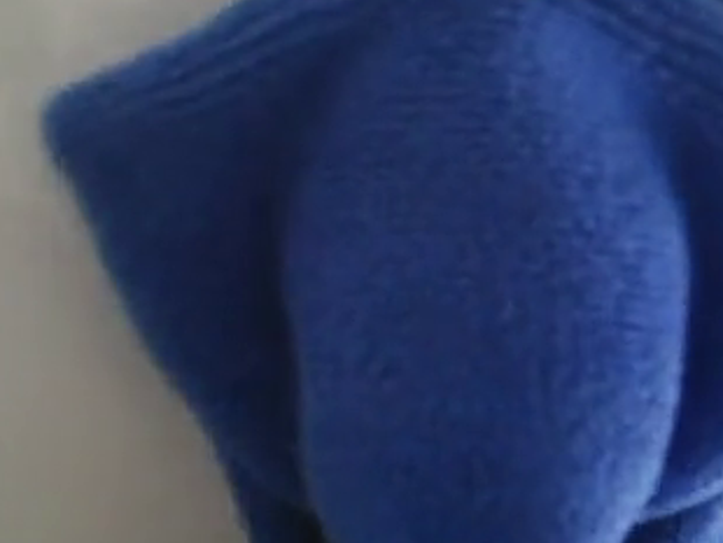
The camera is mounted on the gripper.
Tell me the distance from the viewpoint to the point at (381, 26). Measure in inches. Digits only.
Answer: 3.7
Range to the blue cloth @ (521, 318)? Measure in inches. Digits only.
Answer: 3.4
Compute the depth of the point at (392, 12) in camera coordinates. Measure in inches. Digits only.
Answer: 3.7
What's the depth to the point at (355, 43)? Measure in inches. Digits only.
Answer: 3.7
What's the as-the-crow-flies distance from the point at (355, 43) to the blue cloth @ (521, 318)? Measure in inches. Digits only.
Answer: 1.0
